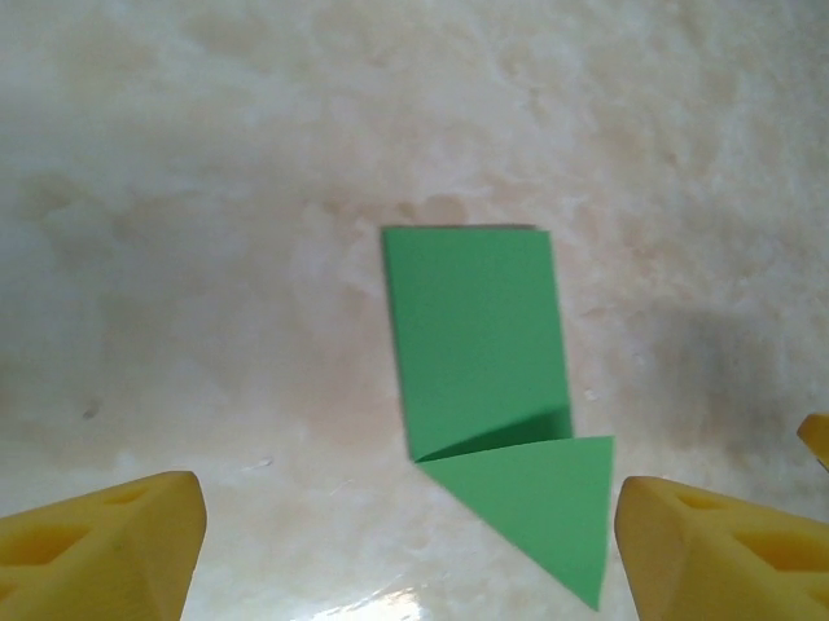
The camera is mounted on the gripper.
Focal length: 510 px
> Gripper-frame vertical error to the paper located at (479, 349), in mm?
48 mm down
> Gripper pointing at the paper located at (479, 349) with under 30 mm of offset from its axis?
no
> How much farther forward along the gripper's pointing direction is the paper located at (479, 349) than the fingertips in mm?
139 mm
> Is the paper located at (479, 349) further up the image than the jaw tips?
yes
